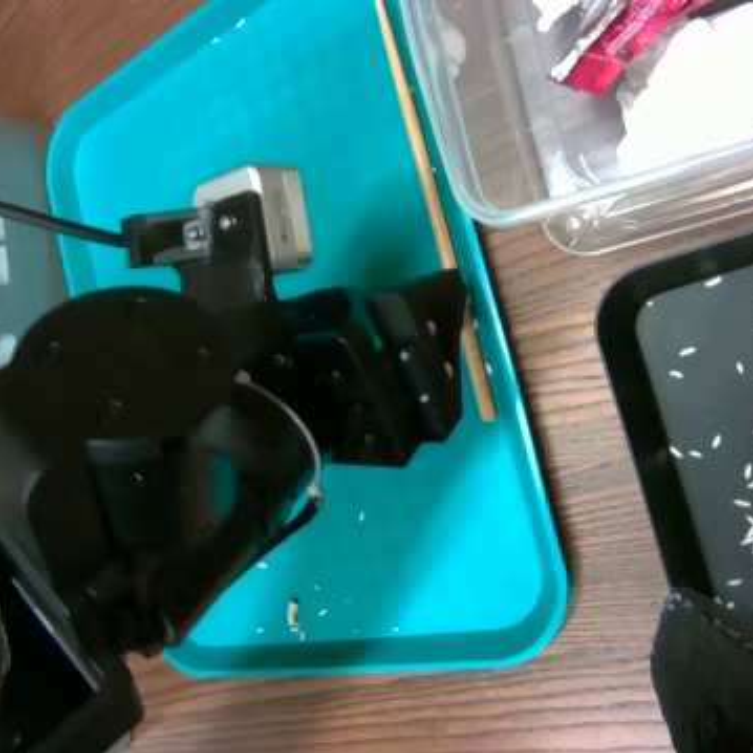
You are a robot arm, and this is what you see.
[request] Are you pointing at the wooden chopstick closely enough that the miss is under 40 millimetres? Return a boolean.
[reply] False
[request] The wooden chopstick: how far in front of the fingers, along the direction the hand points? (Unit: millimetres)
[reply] 292
